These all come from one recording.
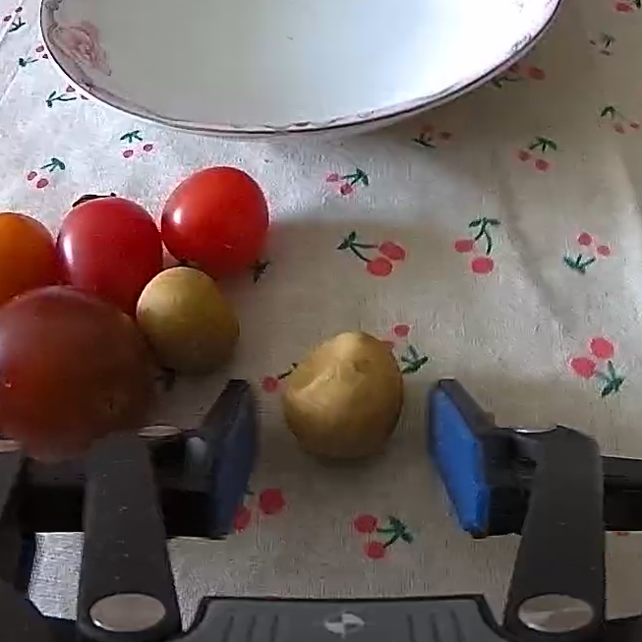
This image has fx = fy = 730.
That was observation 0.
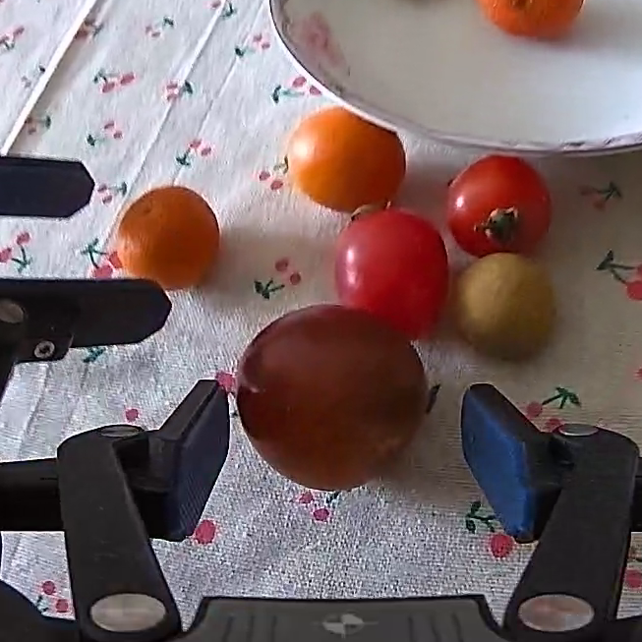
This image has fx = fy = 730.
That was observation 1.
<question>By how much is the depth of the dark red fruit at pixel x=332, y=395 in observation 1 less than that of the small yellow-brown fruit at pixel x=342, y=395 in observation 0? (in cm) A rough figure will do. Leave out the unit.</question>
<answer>2</answer>
